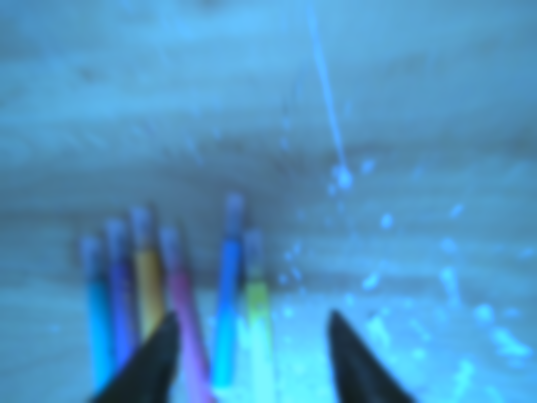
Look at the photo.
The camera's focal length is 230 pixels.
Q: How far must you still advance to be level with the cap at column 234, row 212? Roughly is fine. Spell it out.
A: one hundred three millimetres
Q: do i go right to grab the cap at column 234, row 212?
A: no
